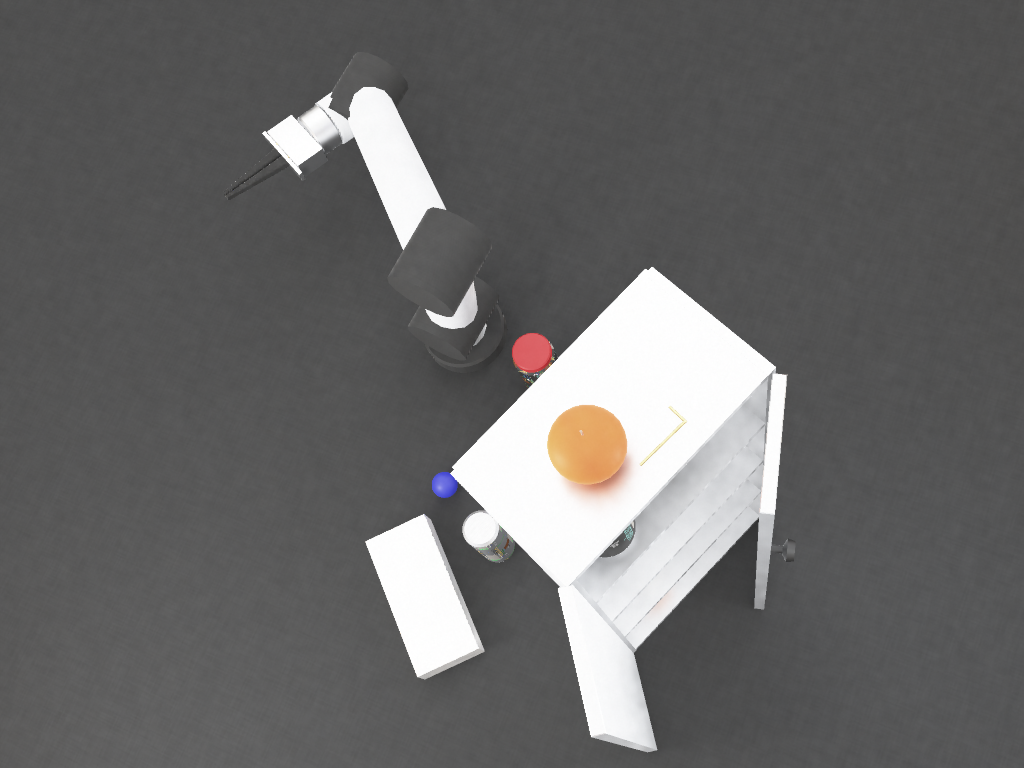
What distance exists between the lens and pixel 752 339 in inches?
72.01

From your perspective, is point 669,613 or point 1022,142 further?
point 1022,142

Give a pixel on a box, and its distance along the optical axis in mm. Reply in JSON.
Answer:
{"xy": [424, 597], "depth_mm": 1751}

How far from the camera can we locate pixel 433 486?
1.816m

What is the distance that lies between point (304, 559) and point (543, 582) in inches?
15.00

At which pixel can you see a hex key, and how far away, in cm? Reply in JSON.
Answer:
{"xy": [668, 437], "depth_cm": 112.4}

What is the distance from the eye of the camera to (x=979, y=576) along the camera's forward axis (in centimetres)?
166.0

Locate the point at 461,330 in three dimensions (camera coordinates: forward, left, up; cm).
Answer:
(178.5, 7.6, 8.1)

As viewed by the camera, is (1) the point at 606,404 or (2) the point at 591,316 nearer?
(1) the point at 606,404

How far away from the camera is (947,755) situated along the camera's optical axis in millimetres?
1597

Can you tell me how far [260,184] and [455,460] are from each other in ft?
2.072

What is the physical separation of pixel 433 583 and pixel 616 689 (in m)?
0.536

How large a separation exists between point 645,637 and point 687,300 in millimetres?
703

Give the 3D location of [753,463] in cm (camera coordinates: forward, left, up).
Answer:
(143.1, -29.2, -9.6)

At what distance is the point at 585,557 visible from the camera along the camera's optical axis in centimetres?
110.6

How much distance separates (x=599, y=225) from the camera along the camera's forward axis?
1.938m

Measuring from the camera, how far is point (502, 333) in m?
1.875

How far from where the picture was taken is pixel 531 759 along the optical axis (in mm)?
1695

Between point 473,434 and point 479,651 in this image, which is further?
point 473,434
